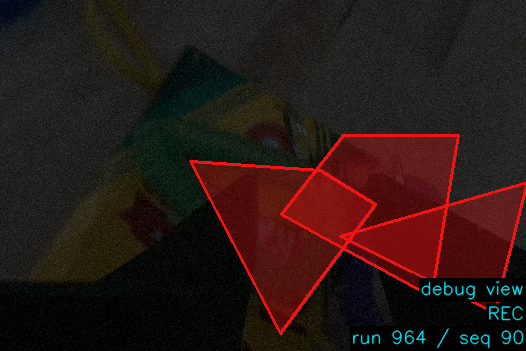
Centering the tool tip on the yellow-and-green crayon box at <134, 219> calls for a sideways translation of 1.8 inches left.
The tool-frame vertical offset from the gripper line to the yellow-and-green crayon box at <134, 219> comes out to 0.2 inches down.
